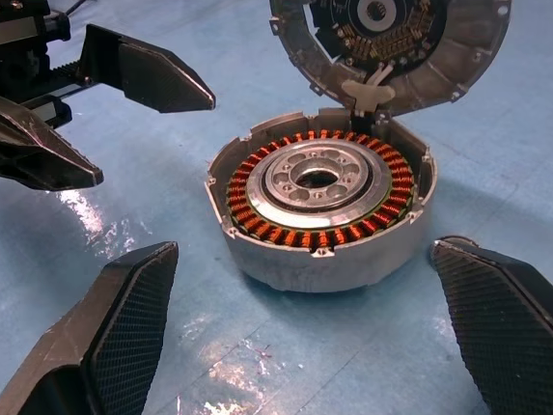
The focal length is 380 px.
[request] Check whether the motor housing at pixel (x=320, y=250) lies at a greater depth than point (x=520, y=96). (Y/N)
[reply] N
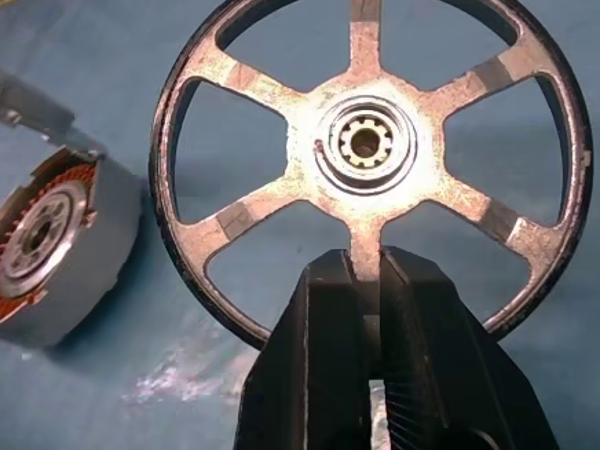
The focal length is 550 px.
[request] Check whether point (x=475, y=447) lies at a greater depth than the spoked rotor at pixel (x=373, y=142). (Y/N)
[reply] N
